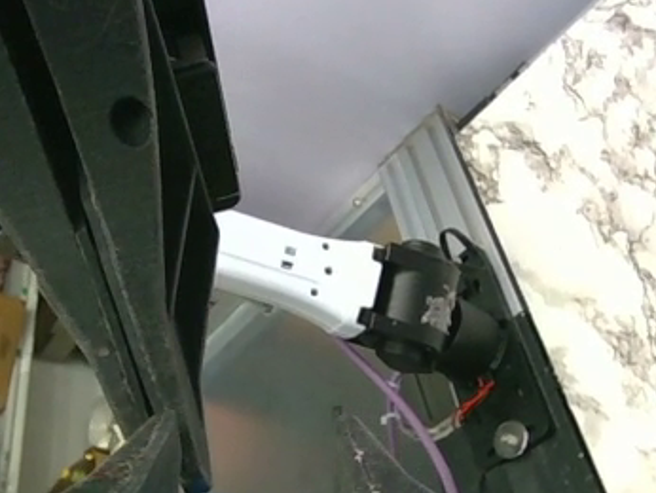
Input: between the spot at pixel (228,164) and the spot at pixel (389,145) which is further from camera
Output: the spot at pixel (389,145)
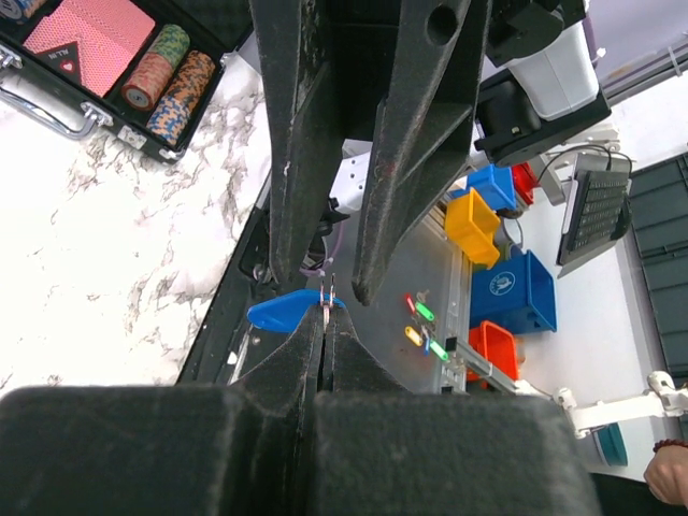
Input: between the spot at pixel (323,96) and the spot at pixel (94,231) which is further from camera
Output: the spot at pixel (94,231)
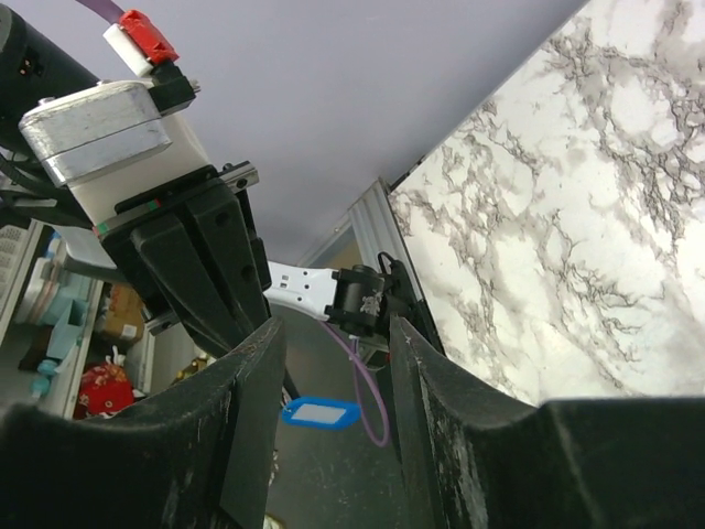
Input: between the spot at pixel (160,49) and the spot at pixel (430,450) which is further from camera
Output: the spot at pixel (160,49)
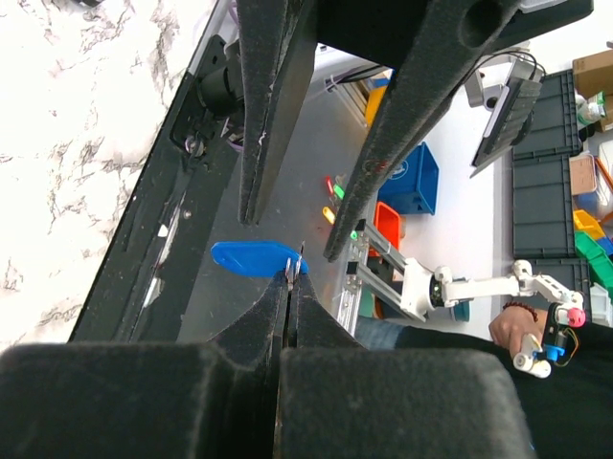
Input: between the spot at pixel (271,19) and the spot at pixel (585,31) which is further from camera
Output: the spot at pixel (585,31)
